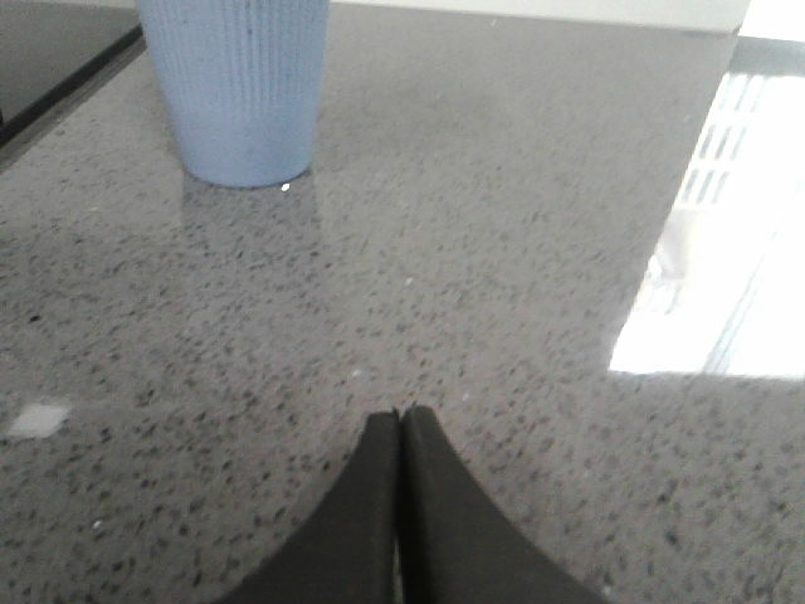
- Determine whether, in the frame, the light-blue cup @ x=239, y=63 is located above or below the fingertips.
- Above.
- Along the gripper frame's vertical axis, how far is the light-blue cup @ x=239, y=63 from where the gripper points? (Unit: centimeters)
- Up: 6.9 cm.
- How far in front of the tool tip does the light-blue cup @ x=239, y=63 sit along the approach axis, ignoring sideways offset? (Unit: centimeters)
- 13.7 cm.
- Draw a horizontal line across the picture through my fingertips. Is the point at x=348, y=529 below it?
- Yes.
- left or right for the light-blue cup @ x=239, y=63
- Left.
